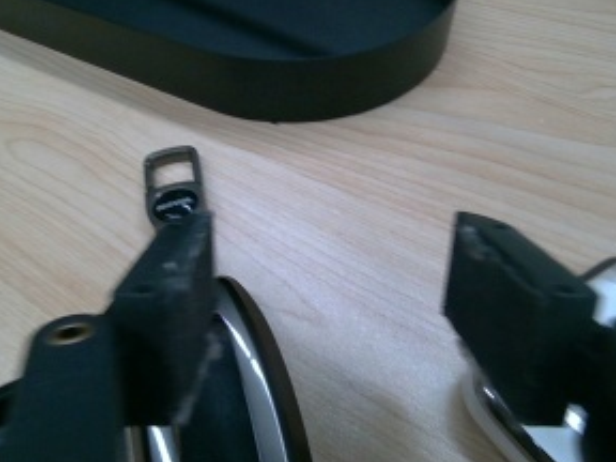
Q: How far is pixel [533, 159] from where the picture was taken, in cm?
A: 18.0
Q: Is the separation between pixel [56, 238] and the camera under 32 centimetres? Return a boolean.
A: true
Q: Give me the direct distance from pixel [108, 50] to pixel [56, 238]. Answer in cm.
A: 9.3
